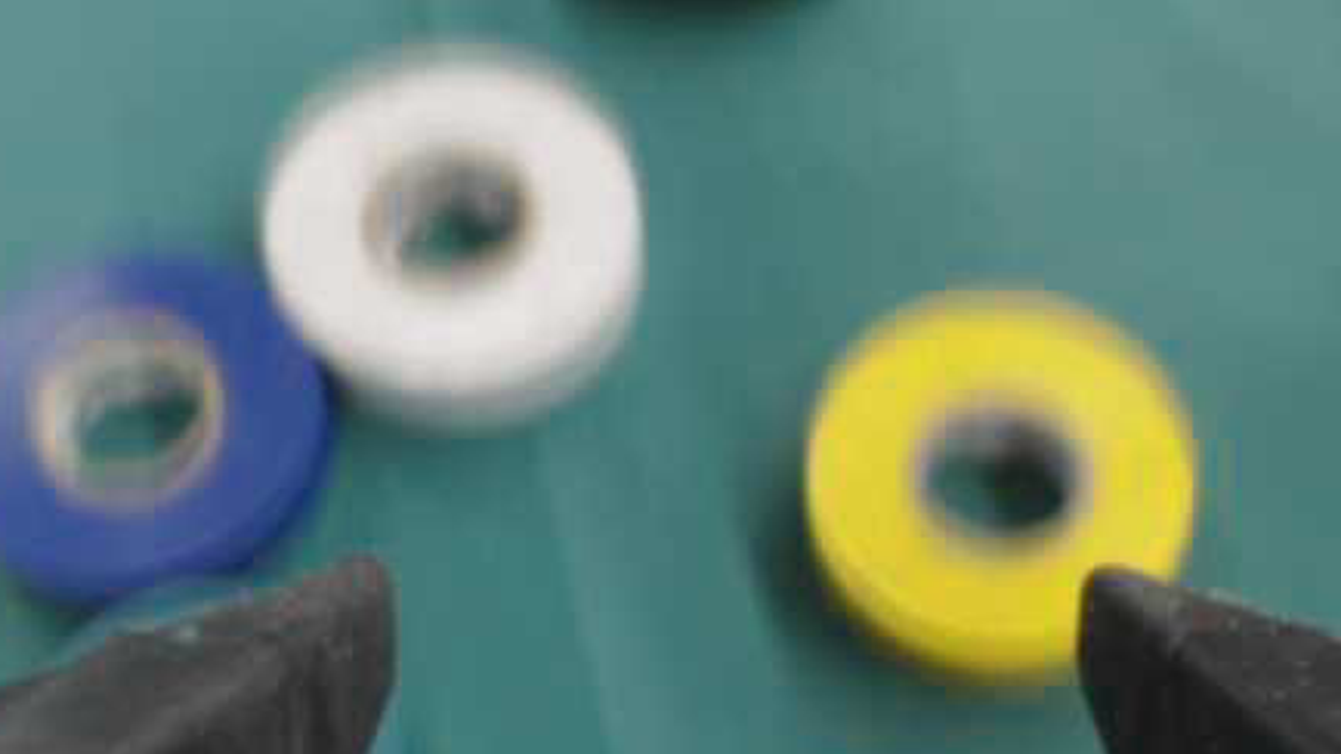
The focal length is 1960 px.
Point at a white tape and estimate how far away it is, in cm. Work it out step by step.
Location: (455, 338)
Endpoints: (264, 239), (641, 239)
Span in the image = 641 - 264 = 377 px
Physical span: about 7.7 cm
Distance = focal length * physical span / span in the image = 1960 * 7.7 / 377 = 40.0 cm
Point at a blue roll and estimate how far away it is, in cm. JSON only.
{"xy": [168, 344], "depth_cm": 39.2}
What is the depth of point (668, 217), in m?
0.426
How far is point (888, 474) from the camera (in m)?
0.381
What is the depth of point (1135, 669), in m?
0.150
